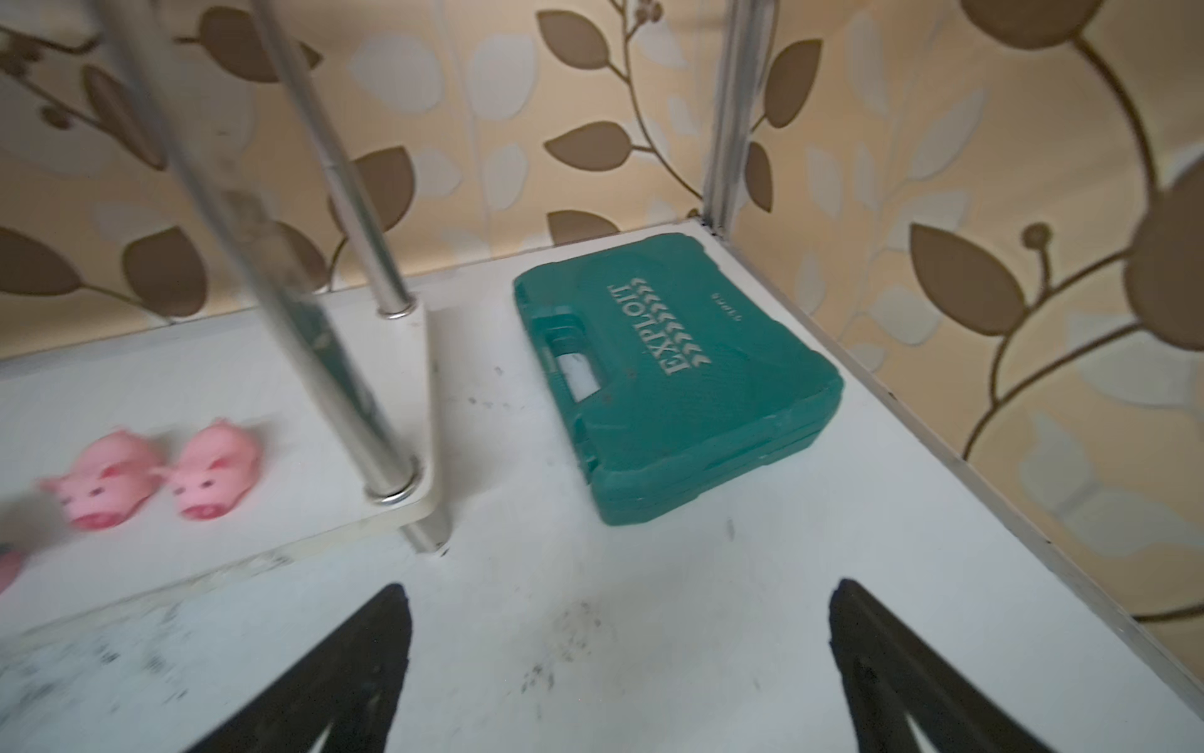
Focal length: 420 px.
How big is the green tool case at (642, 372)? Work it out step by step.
Actual span ≈ 18.2 cm
Edge pixels: (558, 407), (772, 320)
Span in pixels = sqrt((772 - 558)^2 + (407 - 320)^2) = 231 px
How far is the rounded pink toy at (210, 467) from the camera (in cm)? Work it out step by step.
Actual span ≈ 4.6 cm
Edge pixels: (187, 444), (240, 499)
Span in pixels = sqrt((240 - 187)^2 + (499 - 444)^2) = 76 px
Depth = focal length * actual span / span in pixels = 420 * 4.6 / 76 = 25.4 cm
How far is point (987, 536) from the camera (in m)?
0.277
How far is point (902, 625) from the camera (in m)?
0.081
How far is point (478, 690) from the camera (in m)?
0.229
